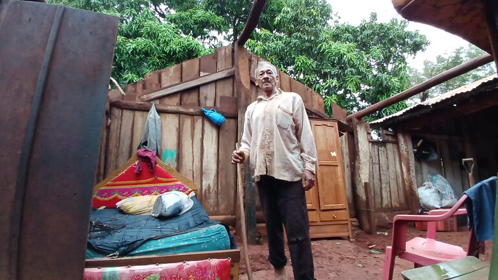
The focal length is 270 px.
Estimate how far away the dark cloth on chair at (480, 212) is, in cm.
155.0
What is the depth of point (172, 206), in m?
2.535
